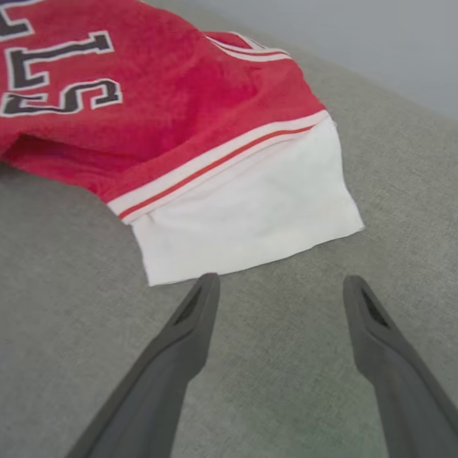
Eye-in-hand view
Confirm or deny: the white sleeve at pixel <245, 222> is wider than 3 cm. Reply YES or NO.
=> YES
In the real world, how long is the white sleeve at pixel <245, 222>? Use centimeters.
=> 14.0
